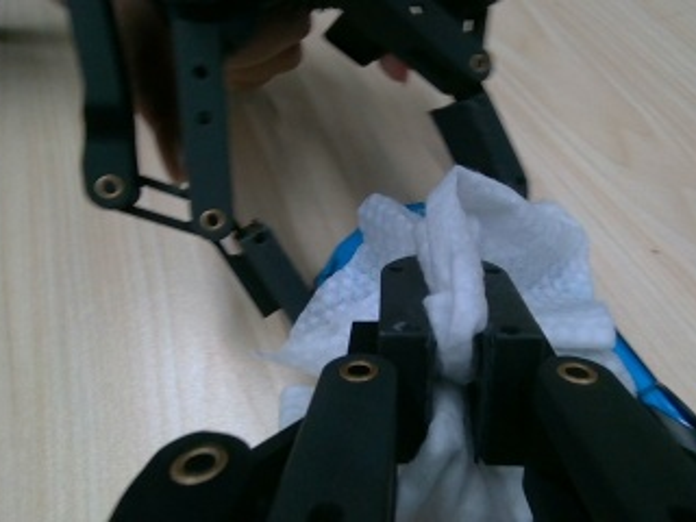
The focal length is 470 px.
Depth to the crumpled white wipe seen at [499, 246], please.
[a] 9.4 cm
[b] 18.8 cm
a

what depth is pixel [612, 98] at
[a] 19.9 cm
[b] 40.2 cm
a

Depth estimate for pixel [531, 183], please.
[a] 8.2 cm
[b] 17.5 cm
b

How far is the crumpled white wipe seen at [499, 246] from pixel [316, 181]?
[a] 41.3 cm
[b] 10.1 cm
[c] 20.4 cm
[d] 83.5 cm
b

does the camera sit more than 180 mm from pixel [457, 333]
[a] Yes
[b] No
b

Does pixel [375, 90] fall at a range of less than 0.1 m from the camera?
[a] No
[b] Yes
a

